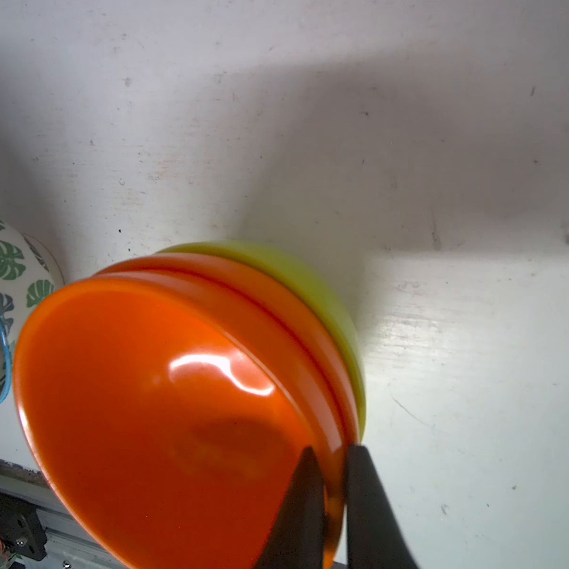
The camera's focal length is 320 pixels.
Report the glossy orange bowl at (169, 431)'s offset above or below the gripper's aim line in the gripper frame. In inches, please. down: 0.9
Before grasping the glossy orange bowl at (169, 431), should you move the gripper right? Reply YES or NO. NO
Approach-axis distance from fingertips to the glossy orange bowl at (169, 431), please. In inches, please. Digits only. 1.2
